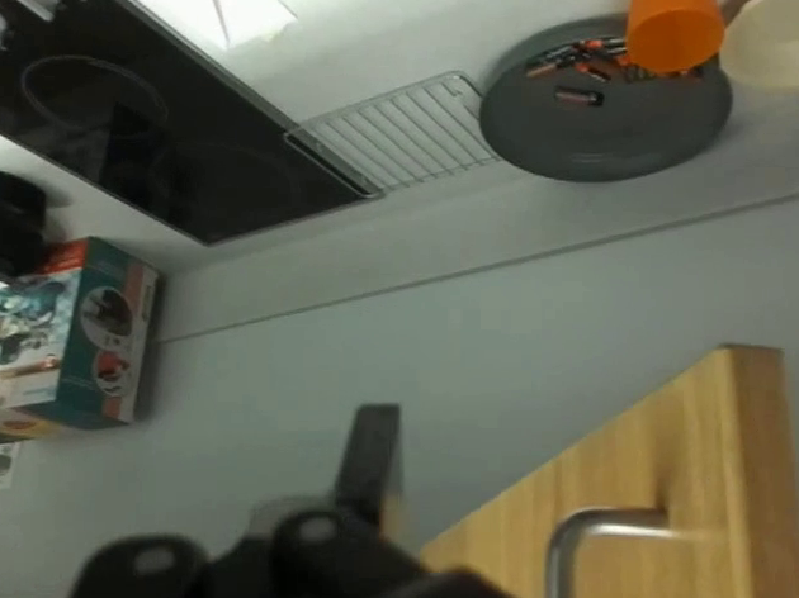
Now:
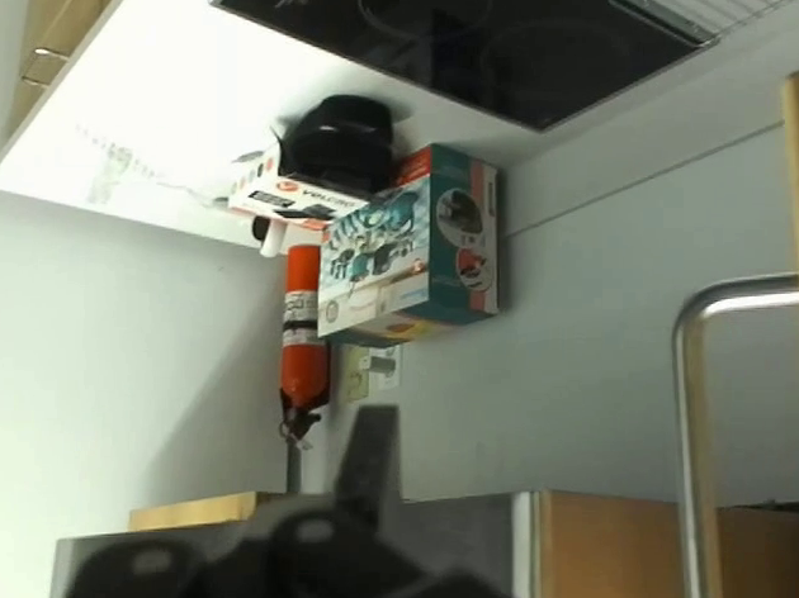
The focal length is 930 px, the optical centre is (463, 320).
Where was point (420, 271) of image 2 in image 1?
[51, 368]
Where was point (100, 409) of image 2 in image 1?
out of view
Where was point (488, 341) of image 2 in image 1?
[121, 449]
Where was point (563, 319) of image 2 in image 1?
[201, 437]
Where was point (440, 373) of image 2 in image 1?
[62, 477]
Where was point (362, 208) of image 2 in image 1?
out of view
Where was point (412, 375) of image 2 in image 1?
[29, 476]
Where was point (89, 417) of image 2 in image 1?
out of view
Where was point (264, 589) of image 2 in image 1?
on the gripper
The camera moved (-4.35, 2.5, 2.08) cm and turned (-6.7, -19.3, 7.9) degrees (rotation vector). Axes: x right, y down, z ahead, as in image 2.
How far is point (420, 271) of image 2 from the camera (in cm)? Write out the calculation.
Match in image 1: (51, 368)
Lens distortion: small
With the camera's turn undone = (51, 368) rotated by (6.7, 19.3, -7.9) degrees = (390, 290)
Parallax in x = 390 − 420 = -30 px
Pixels from centre = 390 − 463 = -73 px
Depth = (focal length × move right − pixels from centre × move ahead) ÷ parallax = (930 × (-4.35) − (-73) × 2.08) ÷ (-30) = (-4045.5 − (-151.84)) ÷ (-30) = -3893.66 ÷ (-30) = 129.8 cm
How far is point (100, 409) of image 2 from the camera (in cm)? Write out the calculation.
Match in image 1: out of view, so can't triangulate
Depth by eye ≈ 161.4 cm
